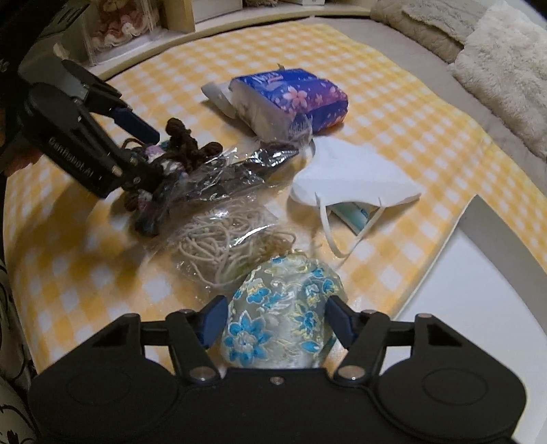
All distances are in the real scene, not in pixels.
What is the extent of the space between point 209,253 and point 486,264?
279 millimetres

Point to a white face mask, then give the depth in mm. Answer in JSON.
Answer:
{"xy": [352, 178], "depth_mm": 229}

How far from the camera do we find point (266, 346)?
0.122 m

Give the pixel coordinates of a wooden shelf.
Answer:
(178, 13)

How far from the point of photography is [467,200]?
25.8 cm

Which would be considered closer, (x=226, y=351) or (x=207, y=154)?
(x=226, y=351)

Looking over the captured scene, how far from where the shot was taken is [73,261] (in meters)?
0.184

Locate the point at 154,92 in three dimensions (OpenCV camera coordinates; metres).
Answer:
(-0.181, -0.211, 0.294)

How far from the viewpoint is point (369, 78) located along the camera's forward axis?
36.8 cm

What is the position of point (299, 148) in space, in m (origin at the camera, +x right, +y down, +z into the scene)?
(0.019, -0.084, 0.228)

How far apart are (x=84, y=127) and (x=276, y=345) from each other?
169mm

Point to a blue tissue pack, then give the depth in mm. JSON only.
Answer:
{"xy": [291, 95], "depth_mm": 214}

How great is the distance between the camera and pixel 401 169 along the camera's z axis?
275 millimetres

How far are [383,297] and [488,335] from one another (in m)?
0.129

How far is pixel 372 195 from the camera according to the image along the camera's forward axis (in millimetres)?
218

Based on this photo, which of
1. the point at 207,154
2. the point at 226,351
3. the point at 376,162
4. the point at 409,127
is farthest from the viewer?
the point at 409,127

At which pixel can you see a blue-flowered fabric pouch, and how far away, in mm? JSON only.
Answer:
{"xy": [280, 314], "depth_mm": 128}

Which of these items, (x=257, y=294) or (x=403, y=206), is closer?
(x=257, y=294)

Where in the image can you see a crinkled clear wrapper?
[232, 170]

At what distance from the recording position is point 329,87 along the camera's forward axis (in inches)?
9.76

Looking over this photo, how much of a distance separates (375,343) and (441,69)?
2.439ft

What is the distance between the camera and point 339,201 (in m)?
0.208
